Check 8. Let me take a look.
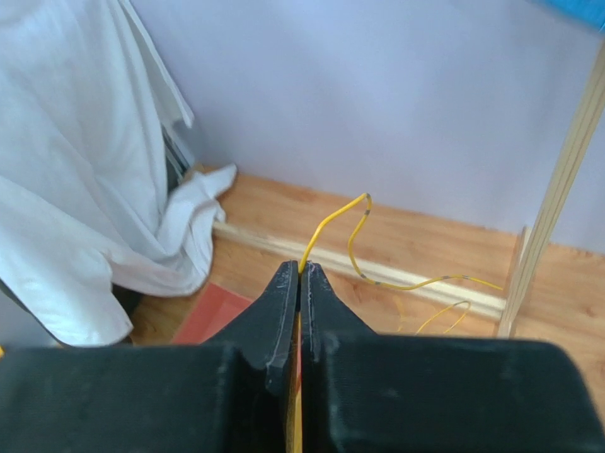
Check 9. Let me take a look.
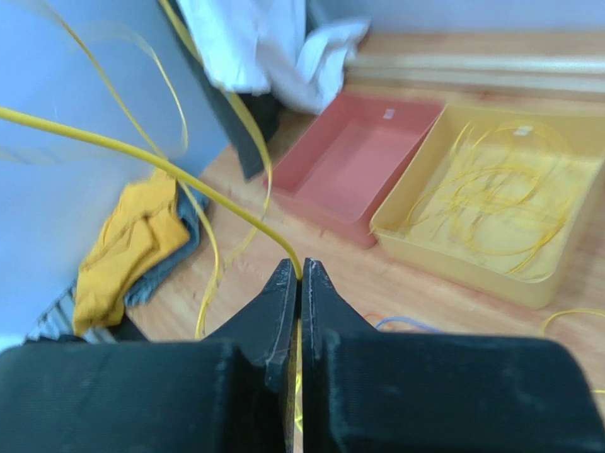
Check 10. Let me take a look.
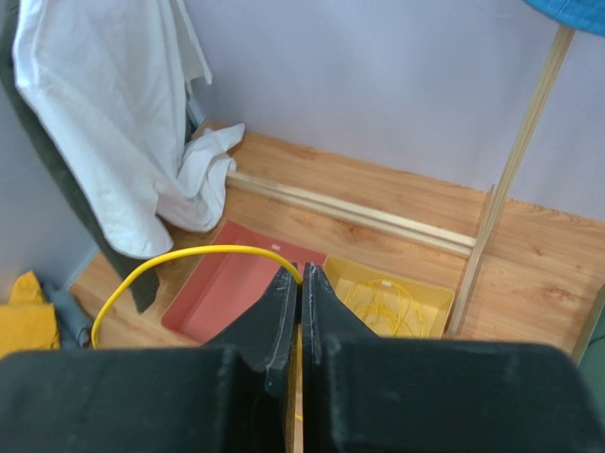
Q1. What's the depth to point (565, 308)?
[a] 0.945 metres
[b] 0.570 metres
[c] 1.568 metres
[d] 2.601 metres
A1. [b]

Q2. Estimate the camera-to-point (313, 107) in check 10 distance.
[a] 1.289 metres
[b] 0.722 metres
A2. [b]

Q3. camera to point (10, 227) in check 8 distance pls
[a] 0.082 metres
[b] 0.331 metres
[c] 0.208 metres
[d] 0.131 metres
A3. [b]

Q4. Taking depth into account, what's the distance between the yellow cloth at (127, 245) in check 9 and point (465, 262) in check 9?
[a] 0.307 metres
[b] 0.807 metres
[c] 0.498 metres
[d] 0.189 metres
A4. [c]

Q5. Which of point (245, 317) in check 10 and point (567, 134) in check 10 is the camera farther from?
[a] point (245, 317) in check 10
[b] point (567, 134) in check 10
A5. [b]

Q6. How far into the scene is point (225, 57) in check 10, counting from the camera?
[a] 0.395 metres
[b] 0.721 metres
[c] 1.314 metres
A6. [b]

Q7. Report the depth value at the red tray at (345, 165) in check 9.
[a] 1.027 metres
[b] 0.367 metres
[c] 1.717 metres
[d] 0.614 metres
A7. [d]

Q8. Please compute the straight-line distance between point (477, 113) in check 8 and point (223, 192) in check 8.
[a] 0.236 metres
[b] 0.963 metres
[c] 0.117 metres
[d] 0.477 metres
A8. [d]

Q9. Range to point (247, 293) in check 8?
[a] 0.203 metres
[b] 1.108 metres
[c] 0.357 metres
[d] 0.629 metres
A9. [d]

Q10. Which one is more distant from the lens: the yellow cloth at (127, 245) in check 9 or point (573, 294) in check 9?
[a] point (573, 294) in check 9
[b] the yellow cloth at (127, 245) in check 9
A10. [b]

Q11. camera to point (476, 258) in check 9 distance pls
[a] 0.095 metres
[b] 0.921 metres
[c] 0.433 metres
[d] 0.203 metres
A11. [c]

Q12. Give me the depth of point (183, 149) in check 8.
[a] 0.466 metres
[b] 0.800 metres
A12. [b]

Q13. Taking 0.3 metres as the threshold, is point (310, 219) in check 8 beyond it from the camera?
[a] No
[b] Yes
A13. [b]

